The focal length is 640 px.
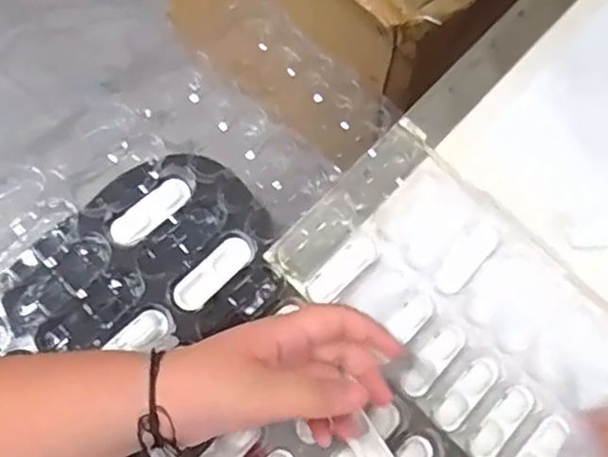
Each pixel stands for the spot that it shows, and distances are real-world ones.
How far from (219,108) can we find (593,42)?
1.058 ft

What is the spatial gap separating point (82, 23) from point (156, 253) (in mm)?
960

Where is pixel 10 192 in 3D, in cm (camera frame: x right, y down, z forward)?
(-19.4, -2.4, 42.4)

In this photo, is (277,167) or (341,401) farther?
(277,167)

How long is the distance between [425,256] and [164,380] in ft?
0.755

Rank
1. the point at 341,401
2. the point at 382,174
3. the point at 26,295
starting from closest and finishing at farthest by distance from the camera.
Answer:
the point at 341,401, the point at 26,295, the point at 382,174

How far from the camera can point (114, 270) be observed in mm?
428

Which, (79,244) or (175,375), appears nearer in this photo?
(175,375)

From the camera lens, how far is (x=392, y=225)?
0.500 m

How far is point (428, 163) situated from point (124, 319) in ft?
0.875

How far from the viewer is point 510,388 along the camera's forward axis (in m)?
0.468

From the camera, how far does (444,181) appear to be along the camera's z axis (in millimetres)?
515

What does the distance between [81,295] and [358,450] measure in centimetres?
20.9

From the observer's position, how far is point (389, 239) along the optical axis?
496 mm

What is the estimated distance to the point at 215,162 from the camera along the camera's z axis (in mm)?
472

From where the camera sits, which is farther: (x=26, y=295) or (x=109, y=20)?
(x=109, y=20)

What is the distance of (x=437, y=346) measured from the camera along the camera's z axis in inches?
18.64

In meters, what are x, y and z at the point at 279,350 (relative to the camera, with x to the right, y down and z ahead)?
(-0.014, 0.070, 0.367)

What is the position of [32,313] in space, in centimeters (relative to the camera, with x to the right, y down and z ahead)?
(-17.3, 5.4, 40.9)

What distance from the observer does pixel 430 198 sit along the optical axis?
20.03 inches

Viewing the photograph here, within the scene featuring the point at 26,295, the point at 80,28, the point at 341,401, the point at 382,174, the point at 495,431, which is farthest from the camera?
the point at 80,28

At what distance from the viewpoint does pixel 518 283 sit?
500mm

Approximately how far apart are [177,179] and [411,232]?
181mm
